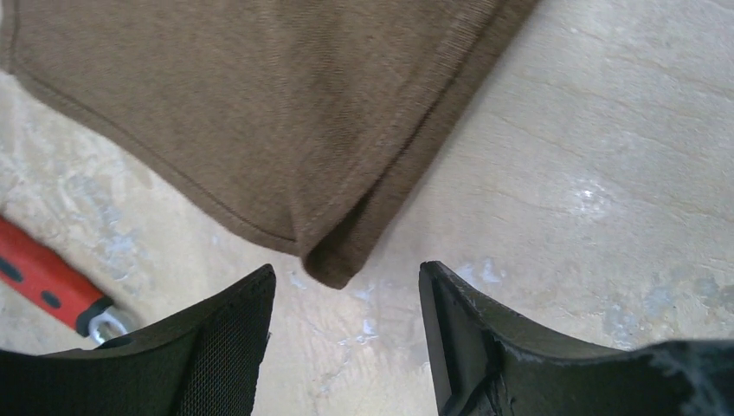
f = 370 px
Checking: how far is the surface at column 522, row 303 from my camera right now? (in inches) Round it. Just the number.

7

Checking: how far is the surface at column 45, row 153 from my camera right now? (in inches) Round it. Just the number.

8

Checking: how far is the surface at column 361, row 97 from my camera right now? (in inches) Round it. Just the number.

6

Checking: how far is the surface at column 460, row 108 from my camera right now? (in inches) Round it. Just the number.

6

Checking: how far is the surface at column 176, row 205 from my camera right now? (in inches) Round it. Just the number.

8

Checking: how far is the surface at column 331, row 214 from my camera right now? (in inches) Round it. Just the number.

6

